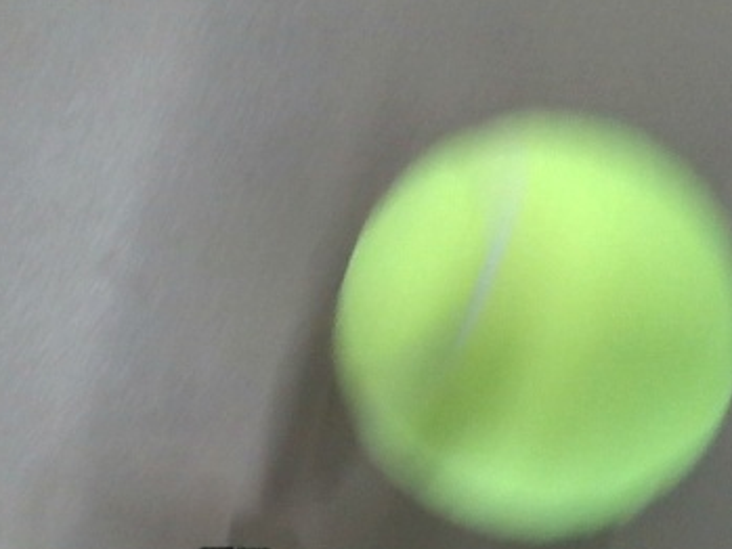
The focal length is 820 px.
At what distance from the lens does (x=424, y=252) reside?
15.8 centimetres

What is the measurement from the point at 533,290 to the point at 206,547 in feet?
0.269

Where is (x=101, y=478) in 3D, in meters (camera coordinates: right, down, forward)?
(-0.053, 0.041, 0.157)

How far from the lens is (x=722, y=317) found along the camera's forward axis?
0.523 ft

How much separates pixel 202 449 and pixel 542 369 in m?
0.068

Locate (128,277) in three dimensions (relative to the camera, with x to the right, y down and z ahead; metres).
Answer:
(-0.047, 0.001, 0.156)

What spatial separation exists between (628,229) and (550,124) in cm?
2.5

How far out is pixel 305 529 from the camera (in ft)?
0.530

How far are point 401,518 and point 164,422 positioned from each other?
5.1 centimetres

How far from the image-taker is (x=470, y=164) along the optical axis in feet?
0.517

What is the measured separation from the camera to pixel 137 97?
6.08 inches

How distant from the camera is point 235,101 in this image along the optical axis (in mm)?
156

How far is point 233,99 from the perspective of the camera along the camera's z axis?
15.6 cm

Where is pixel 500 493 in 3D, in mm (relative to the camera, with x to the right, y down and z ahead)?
(25, 41, 156)

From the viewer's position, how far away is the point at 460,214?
0.157m

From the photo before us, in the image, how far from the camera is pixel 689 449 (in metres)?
0.160

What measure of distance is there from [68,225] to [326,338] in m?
0.055

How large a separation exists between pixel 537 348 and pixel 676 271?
2.9 cm
